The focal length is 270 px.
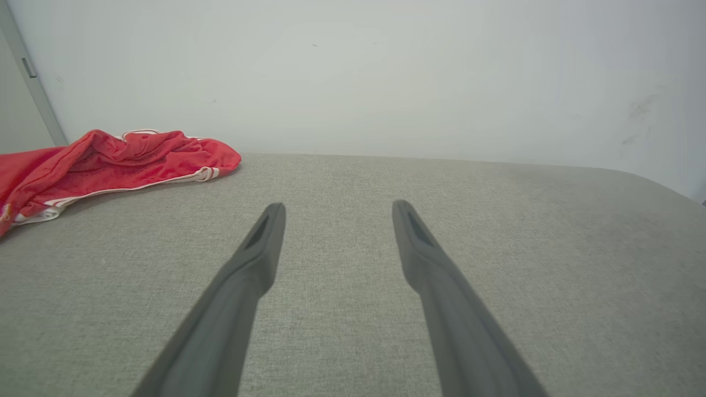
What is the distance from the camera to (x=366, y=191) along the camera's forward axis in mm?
347

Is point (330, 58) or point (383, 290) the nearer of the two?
point (383, 290)

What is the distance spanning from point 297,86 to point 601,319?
0.566 meters

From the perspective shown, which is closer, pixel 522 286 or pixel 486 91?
pixel 522 286

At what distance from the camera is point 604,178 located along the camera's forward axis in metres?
0.431

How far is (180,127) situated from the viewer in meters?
0.580

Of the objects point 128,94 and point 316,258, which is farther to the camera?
point 128,94

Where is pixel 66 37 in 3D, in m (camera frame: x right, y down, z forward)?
(-0.534, -0.286, 0.472)

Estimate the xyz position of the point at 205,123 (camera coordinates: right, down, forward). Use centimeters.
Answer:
(-31.5, -14.2, 58.0)

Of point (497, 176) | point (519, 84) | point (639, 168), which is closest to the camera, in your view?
point (497, 176)

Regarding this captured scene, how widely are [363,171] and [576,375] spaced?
302 mm

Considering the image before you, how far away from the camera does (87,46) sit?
19.10 inches

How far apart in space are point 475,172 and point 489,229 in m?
0.139

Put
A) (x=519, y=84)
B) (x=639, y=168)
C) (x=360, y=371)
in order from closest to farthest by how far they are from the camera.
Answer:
(x=360, y=371) → (x=519, y=84) → (x=639, y=168)

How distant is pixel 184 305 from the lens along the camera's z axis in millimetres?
199

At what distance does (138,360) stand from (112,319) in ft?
0.141

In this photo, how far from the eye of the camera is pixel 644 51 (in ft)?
1.907

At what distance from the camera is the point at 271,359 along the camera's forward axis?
6.86 inches

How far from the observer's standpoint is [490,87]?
588 millimetres

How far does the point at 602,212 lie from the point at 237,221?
450 millimetres

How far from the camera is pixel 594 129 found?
0.667m

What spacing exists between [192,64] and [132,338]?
512 mm

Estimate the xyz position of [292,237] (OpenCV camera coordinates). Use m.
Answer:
(-0.059, 0.047, 0.266)
